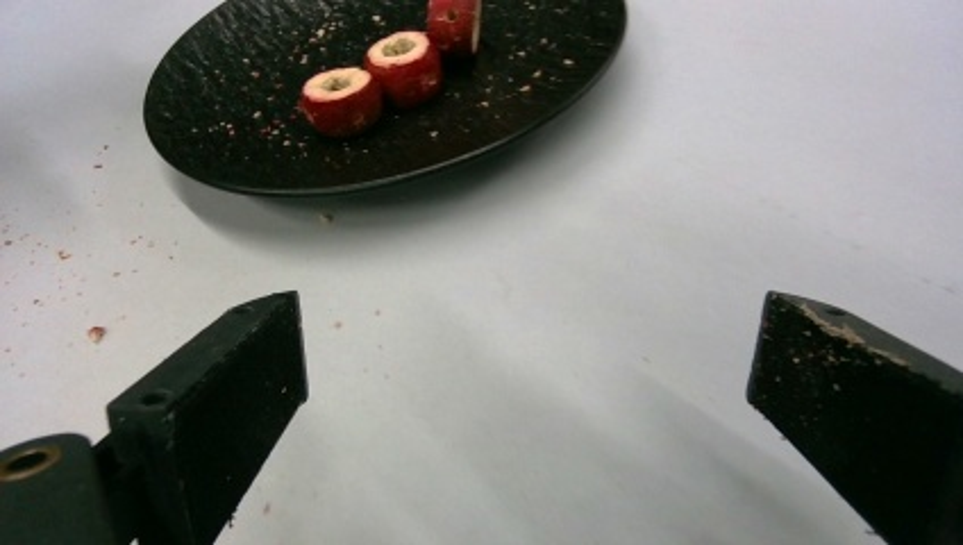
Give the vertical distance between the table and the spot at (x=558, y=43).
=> It's 0.7 inches up.
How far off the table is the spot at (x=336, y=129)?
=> Its height is 0.7 inches.
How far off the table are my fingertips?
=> I'd estimate 1.2 inches.
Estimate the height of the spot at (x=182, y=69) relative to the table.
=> It's 0.8 inches up.
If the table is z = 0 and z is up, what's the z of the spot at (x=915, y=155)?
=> Its height is 0.0 inches.
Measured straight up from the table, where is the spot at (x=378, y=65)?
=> It's 1.0 inches up.
